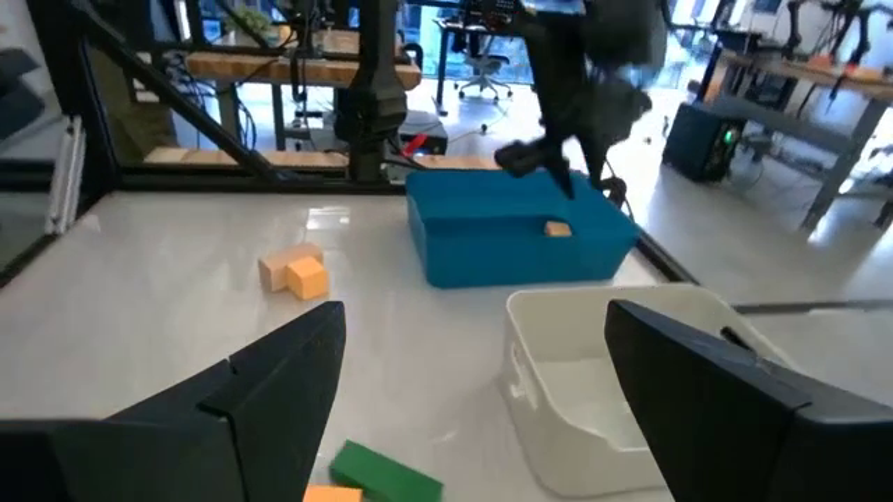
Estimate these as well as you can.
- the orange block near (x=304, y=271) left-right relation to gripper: Left
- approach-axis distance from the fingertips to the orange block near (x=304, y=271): 317 millimetres
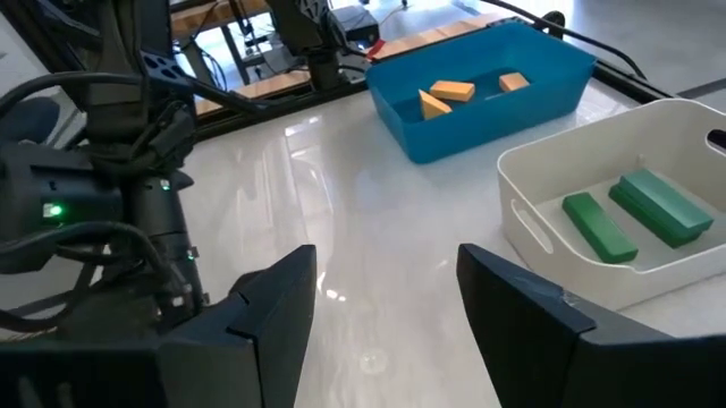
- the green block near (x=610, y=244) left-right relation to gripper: Right
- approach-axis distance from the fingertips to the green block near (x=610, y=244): 181 millimetres
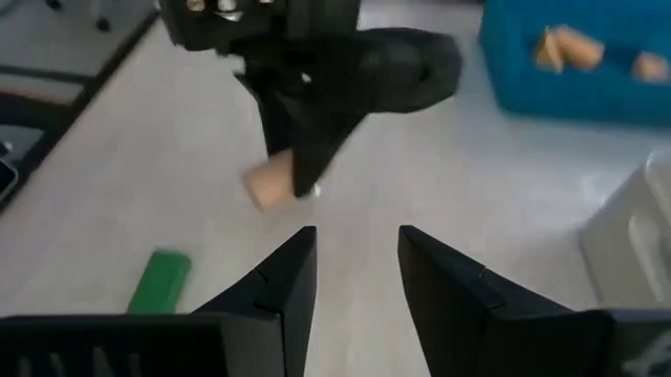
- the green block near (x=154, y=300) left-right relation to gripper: Left
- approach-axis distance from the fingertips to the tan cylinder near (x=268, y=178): 110 millimetres
